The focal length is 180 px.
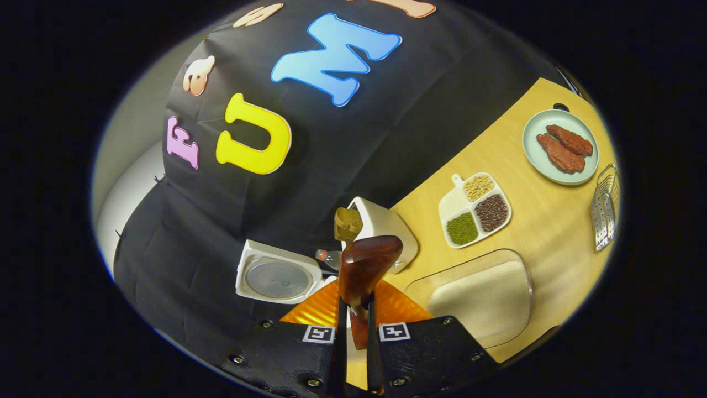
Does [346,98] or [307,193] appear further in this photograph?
[307,193]

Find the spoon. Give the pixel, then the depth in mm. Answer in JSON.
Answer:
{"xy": [368, 262], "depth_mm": 79}

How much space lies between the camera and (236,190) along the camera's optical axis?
66.3cm

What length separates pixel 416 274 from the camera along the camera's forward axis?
1.330ft

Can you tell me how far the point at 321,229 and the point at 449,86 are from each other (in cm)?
82.6

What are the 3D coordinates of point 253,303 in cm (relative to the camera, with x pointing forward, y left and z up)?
(95.0, 74.7, -83.8)

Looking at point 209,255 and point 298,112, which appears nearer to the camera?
point 298,112

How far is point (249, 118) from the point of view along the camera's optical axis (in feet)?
1.542

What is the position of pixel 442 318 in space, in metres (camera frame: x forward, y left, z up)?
(0.065, -0.046, -0.069)

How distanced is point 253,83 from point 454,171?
2.338 ft

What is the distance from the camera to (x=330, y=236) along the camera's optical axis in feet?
2.763

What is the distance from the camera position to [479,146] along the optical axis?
378mm

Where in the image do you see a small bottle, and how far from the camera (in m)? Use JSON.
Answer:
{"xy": [327, 256], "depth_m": 0.430}

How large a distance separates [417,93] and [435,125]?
127 millimetres

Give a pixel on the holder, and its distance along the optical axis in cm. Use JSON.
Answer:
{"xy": [384, 226], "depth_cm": 40.5}

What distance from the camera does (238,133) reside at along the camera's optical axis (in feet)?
1.662

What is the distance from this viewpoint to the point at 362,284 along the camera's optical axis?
0.087 m

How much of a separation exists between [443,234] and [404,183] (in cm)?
29.8

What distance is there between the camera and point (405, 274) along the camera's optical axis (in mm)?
439

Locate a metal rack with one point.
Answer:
(603, 210)

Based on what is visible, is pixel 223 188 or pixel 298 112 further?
pixel 223 188
